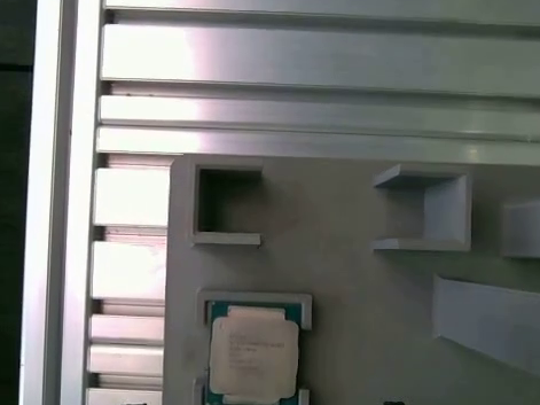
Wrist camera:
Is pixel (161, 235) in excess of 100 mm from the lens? yep
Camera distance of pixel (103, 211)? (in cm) about 24 cm
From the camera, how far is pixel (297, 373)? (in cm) about 22 cm
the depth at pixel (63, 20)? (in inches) about 10 in
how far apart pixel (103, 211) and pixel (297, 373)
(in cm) about 13 cm
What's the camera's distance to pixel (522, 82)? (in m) about 0.26 m
